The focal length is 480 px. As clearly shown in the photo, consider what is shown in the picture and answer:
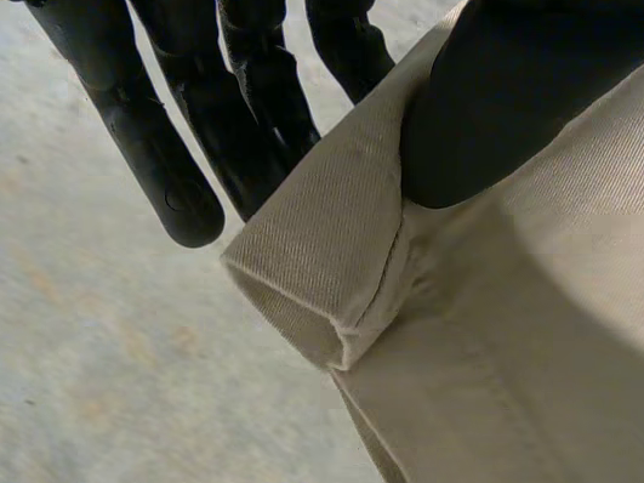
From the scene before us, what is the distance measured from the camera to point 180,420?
628 mm

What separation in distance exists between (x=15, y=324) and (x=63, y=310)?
6.0cm

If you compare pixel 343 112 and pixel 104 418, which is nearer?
pixel 104 418

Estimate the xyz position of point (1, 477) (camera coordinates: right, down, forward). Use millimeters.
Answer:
(-391, 289, 578)

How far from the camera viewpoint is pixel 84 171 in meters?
0.666

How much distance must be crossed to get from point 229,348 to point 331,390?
0.154 m

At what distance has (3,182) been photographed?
2.104 ft

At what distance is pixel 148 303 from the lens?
649mm

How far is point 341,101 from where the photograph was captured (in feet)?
2.504

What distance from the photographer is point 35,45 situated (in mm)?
686

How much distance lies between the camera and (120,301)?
64.2 cm

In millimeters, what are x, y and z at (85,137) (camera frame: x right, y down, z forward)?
(-338, -148, 675)

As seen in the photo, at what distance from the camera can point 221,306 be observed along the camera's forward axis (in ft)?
2.185

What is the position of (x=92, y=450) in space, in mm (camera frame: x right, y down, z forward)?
(-292, 266, 602)

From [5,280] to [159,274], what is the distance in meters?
0.194

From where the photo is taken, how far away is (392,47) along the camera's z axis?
79.7 cm

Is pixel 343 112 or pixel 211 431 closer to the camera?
pixel 211 431

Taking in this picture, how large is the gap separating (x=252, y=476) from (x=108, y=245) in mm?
368

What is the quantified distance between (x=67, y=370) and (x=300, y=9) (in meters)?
0.651

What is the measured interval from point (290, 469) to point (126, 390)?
0.242 metres
